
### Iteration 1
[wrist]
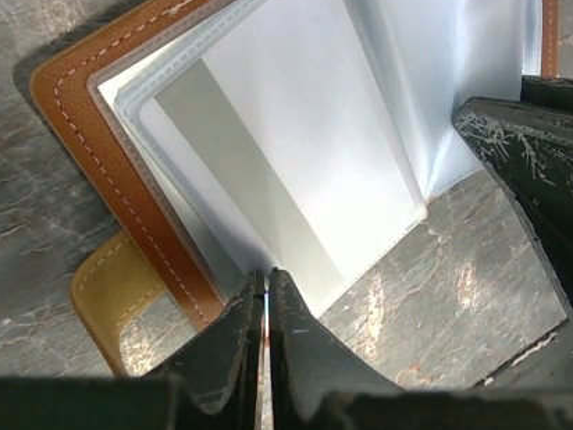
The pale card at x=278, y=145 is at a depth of 13.5 centimeters.
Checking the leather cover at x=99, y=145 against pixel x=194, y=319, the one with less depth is the leather cover at x=99, y=145.

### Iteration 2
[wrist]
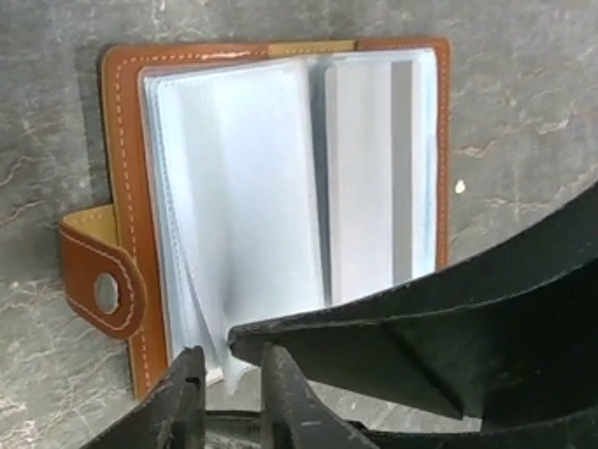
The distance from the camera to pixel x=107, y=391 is 19.4 centimeters.
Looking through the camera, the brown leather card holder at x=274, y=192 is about 22.0 centimeters away.

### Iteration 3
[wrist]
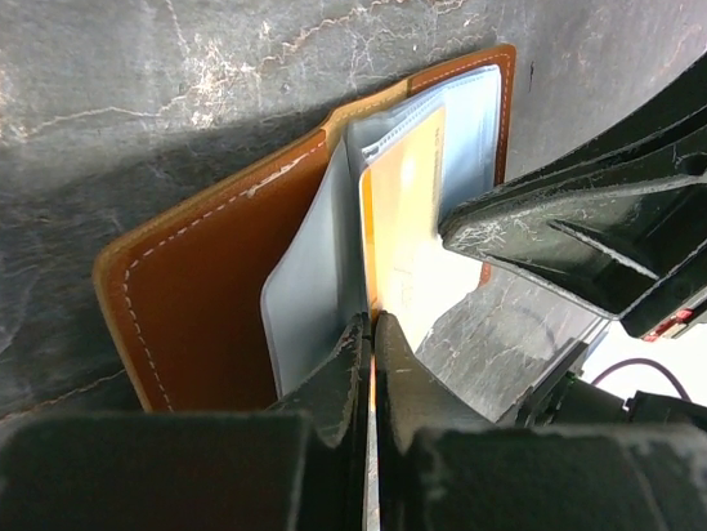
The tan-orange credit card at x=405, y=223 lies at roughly 15.2 centimeters from the camera.
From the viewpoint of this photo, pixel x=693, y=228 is 16.8 centimeters away.
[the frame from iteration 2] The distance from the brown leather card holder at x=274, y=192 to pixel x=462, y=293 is 8.1 centimeters.
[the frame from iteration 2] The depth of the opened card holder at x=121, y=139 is 18.2 centimeters.
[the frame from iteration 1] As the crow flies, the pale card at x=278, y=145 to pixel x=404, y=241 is 7.8 centimeters.
